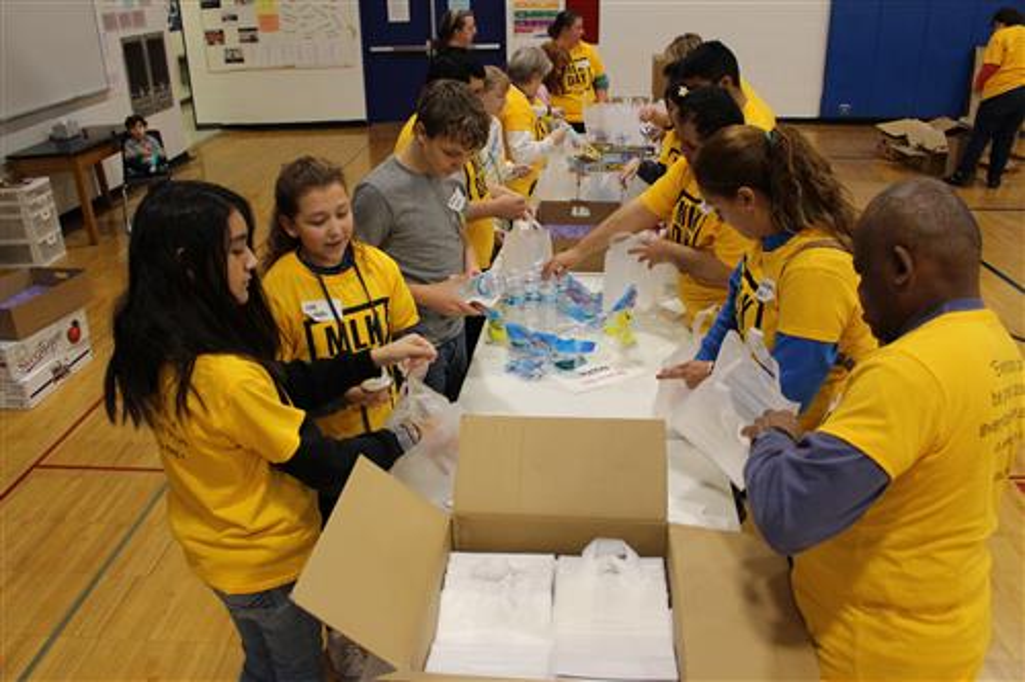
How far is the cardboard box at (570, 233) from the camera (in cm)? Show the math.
Edge pixels: (537, 206), (619, 206)
Physical size ≈ 33.6 cm
Size in the image = 619 - 537 = 82 px
Focal length ≈ 820 px
Depth = focal length × physical size / size in the image = 820 × 33.6 / 82 = 336.0 cm
